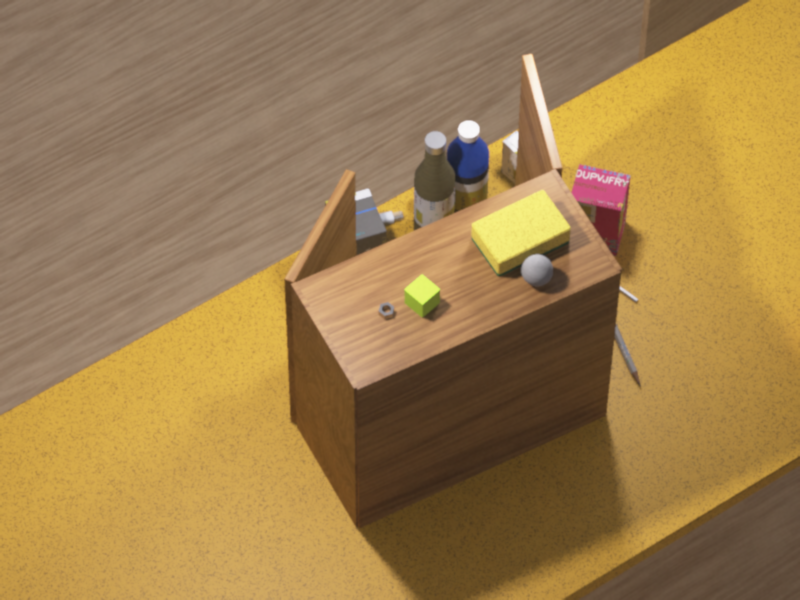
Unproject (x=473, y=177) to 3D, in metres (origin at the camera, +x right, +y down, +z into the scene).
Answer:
(0.108, -0.180, 5.188)

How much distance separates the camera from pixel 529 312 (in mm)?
4749

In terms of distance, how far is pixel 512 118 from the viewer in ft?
20.503

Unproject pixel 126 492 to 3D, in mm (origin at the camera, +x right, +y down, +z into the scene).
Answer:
(-390, 275, 5036)

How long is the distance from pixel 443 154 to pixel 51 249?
120.3cm

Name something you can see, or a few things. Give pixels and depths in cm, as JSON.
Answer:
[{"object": "ball", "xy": [537, 270], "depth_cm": 473.8}, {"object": "box", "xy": [603, 202], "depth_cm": 515.9}]

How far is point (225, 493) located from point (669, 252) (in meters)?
0.771

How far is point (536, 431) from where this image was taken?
503.8 cm

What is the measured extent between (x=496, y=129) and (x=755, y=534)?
2.994 ft

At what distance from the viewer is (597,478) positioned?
505.1 centimetres

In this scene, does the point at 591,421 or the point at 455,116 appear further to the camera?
the point at 455,116

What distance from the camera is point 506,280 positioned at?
477.6 centimetres

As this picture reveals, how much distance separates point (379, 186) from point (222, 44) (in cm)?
41.8

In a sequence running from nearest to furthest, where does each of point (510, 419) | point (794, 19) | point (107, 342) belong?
point (510, 419) < point (794, 19) < point (107, 342)

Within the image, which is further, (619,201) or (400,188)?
(400,188)

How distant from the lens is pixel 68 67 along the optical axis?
630.5cm

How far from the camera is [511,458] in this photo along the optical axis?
5067mm

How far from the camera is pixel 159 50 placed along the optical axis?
6326 millimetres
